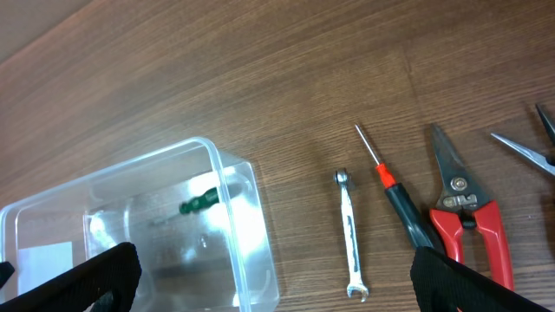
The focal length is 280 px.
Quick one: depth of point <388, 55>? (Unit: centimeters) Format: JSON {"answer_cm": 29.0}
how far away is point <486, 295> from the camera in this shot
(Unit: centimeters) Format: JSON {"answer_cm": 6.3}
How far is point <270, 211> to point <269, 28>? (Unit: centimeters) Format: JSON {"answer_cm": 22.1}
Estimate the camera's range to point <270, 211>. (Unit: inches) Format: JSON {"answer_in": 12.4}
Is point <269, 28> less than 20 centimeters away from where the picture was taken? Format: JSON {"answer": false}
